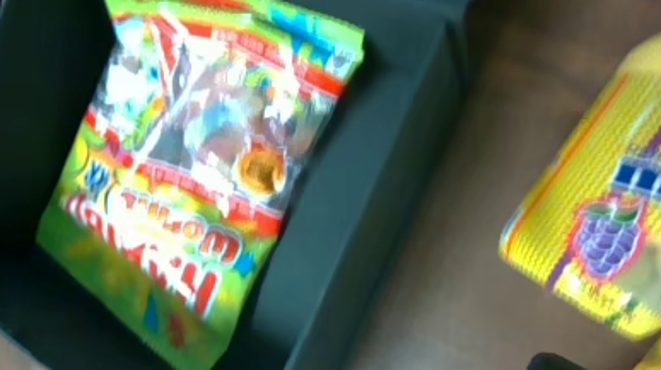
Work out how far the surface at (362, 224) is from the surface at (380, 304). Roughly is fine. ~84 millimetres
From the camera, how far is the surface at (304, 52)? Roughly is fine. ~236 millimetres
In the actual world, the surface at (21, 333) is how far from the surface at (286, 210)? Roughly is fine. ~132 millimetres
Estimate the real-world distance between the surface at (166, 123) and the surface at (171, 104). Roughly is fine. ~9 millimetres
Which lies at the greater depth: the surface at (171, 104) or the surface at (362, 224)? The surface at (171, 104)
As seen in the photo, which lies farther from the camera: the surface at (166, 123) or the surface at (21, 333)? The surface at (166, 123)
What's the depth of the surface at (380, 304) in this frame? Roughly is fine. ~256 millimetres
